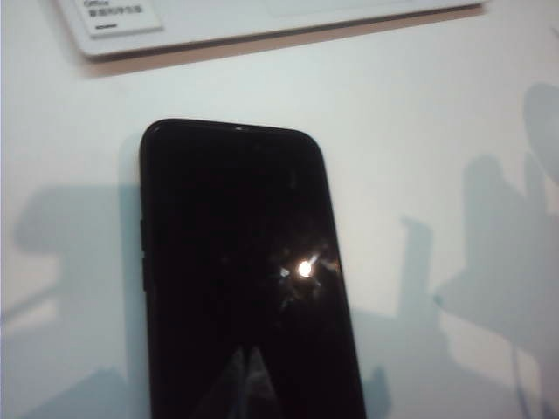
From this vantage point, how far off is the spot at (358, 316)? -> 18.3 centimetres
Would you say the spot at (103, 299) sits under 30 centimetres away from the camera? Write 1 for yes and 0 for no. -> 1
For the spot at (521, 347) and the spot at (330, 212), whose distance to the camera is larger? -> The spot at (521, 347)
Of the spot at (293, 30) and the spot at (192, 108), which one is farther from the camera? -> The spot at (293, 30)
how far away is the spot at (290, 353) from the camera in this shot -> 15.3 centimetres
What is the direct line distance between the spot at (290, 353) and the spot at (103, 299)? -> 7.1 centimetres
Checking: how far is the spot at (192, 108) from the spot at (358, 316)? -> 12.0 centimetres
